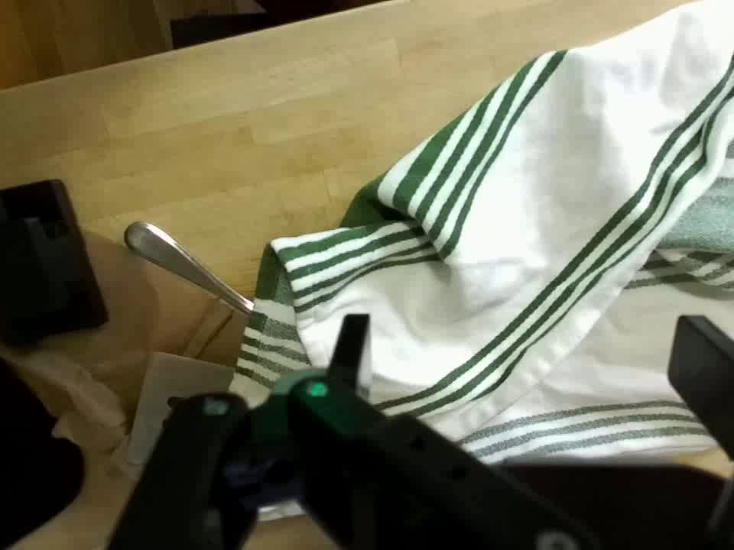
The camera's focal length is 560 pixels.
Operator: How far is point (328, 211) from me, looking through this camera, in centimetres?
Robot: About 38.3 cm
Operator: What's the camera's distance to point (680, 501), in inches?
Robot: About 3.3 in
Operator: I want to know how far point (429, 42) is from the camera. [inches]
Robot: About 14.0 in
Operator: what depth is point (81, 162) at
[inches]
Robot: About 15.4 in
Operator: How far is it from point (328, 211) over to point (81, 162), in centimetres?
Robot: About 16.6 cm
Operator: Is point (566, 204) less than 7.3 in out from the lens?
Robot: No
